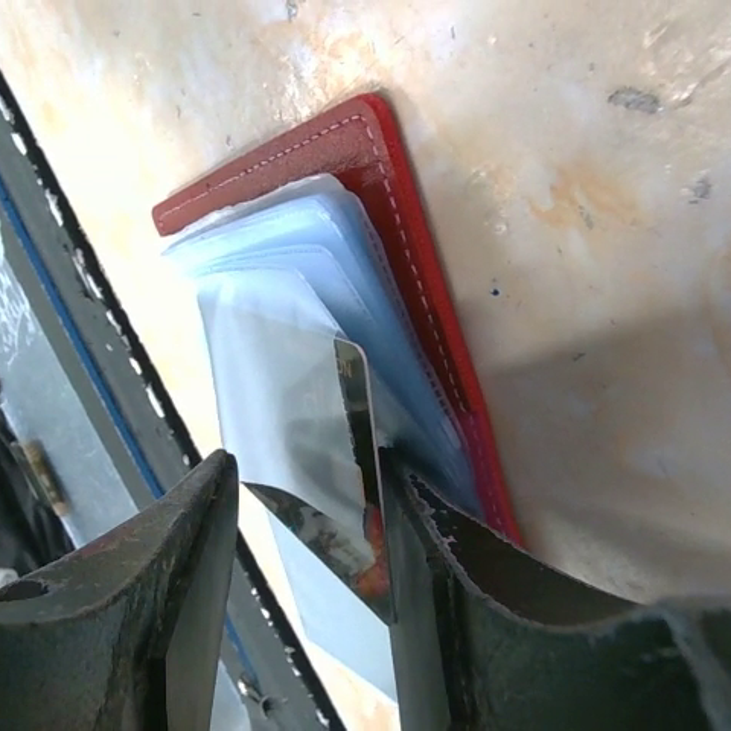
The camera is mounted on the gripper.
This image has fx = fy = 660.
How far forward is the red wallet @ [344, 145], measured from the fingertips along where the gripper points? It's 0.024 metres.
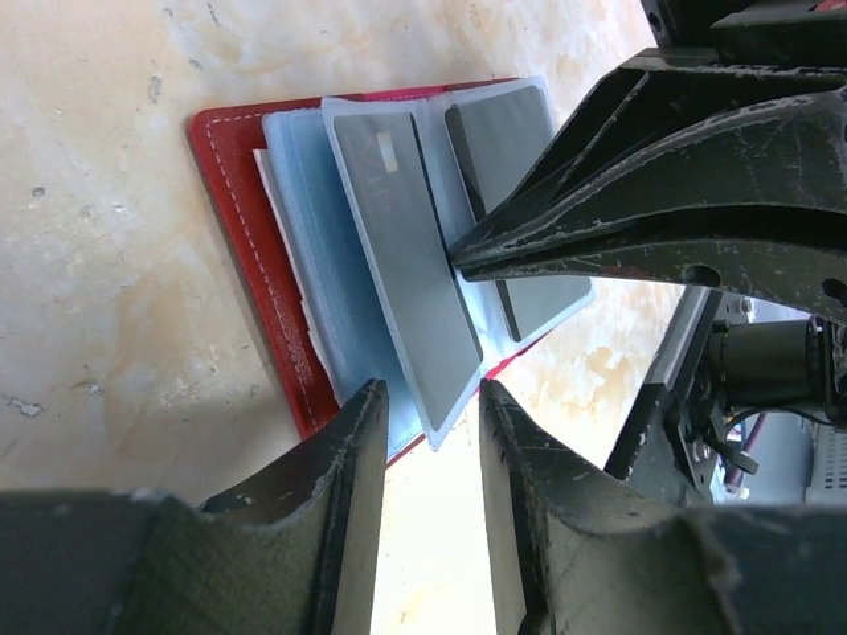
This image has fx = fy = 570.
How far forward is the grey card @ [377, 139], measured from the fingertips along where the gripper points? It's 0.058 metres.
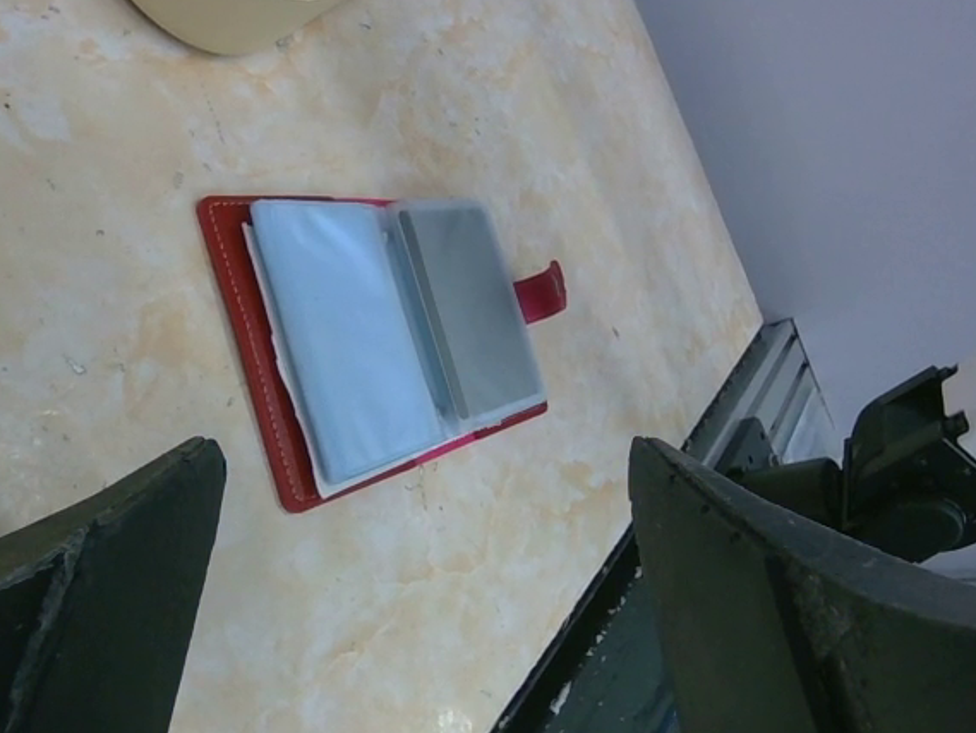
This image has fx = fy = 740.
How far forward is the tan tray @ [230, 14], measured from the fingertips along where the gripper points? It's 0.148 metres.
